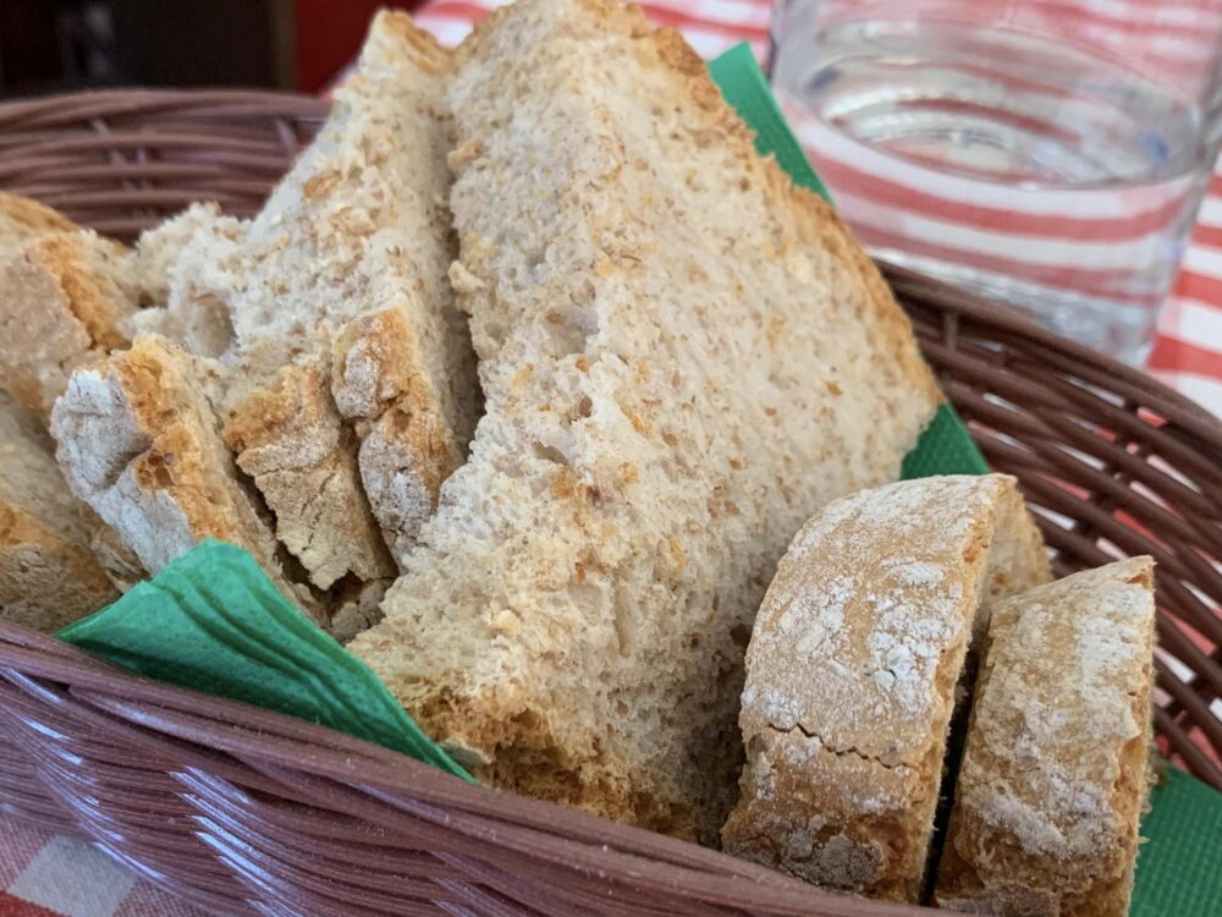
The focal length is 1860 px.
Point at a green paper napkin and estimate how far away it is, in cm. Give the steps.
Location: (247, 649)
Edges: (122, 598), (467, 778)
Span in pixels = sqrt((467 - 122)^2 + (778 - 598)^2) = 389 px
Real span: about 5.4 cm
Distance from the camera = focal length * real span / span in pixels = 1860 * 5.4 / 389 = 25.8 cm
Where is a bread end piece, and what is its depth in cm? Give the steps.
Location: (869, 676)
Edges: (799, 874), (939, 478)
Span in pixels = sqrt((939 - 799)^2 + (874 - 478)^2) = 420 px
Real span: about 6.6 cm
Distance from the camera = focal length * real span / span in pixels = 1860 * 6.6 / 420 = 29.2 cm
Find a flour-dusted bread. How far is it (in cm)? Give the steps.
Location: (329, 336)
Edges: (295, 581), (383, 14)
Span in pixels = sqrt((383 - 295)^2 + (581 - 14)^2) = 574 px
Real span: about 10.3 cm
Distance from the camera = focal length * real span / span in pixels = 1860 * 10.3 / 574 = 33.4 cm
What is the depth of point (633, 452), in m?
0.316
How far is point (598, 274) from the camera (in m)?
0.329
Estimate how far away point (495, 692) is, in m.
0.285
